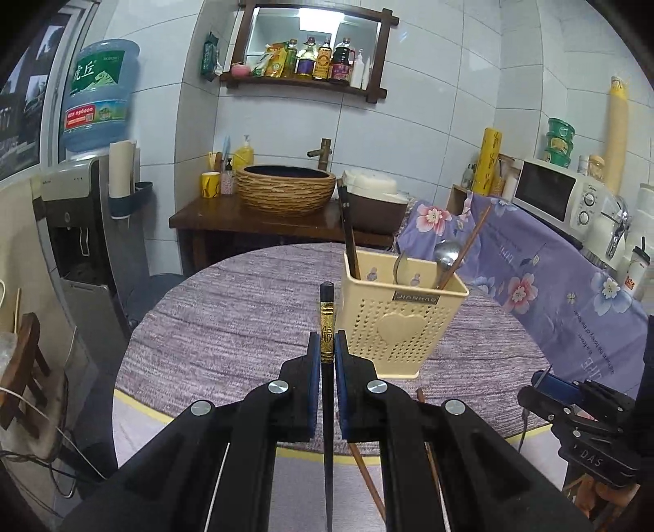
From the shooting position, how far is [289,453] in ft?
0.703

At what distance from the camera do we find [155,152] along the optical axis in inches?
25.63

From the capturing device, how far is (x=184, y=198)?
32.46 inches

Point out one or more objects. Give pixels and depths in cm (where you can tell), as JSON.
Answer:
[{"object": "woven basin", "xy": [286, 190], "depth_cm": 76.4}, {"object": "water dispenser", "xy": [78, 229]}, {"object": "wooden stool", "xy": [25, 360]}, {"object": "black chopstick", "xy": [326, 323]}, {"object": "cream perforated utensil holder", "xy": [399, 327], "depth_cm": 27.0}, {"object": "round table", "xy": [229, 327], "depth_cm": 36.0}]

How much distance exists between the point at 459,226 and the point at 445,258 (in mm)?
669

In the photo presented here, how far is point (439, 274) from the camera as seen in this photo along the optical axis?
0.307 meters

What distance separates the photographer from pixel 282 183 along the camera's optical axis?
74.7 centimetres

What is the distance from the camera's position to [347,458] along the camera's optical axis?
8.57 inches

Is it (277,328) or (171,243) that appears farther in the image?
(171,243)

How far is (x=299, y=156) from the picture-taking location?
3.603 feet

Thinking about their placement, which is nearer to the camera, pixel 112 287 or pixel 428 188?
pixel 112 287

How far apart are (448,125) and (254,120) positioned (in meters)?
0.989

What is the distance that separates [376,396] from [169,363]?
32.1cm

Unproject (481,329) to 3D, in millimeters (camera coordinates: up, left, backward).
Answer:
(-113, -316, -440)

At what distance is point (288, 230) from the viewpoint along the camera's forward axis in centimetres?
79.3

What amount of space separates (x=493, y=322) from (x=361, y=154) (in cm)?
97.5

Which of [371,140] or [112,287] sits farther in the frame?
[371,140]

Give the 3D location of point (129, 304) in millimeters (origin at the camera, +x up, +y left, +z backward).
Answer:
(-106, 710, -686)
